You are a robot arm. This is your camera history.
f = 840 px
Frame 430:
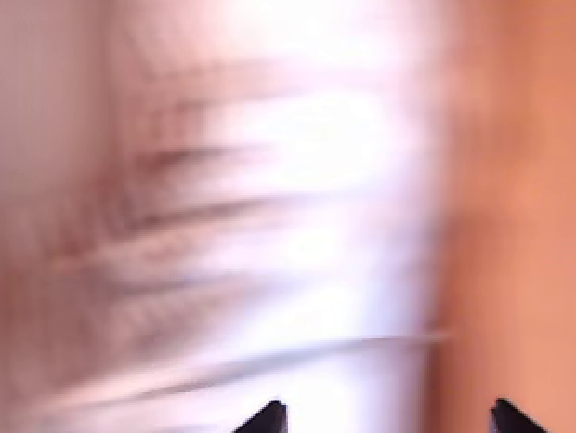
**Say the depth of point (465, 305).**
25.6 centimeters

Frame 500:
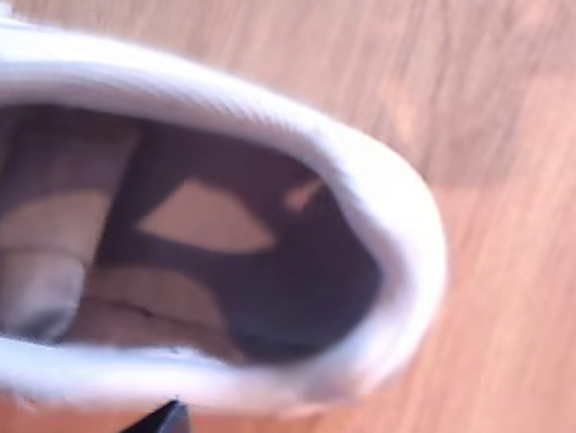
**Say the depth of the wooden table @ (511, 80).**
26.7 centimeters

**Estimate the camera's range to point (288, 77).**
27.0 centimeters

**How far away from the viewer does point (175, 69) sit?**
19.8 centimeters

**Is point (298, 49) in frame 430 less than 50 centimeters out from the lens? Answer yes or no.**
yes

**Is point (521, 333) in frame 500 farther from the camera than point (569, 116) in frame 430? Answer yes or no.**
yes

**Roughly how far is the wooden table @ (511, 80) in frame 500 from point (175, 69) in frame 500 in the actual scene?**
11.9 centimeters

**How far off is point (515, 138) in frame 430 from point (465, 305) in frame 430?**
5.4 centimeters

